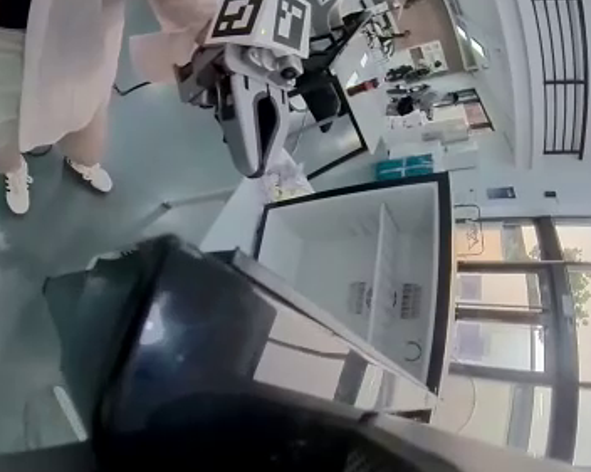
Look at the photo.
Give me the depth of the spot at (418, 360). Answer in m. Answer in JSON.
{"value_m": 0.496}

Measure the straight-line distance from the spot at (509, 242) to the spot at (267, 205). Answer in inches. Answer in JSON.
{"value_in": 172.3}

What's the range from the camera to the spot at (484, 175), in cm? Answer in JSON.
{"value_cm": 415.6}

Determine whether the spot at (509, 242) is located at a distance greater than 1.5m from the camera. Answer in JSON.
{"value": true}

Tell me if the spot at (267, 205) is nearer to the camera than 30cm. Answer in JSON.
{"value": false}

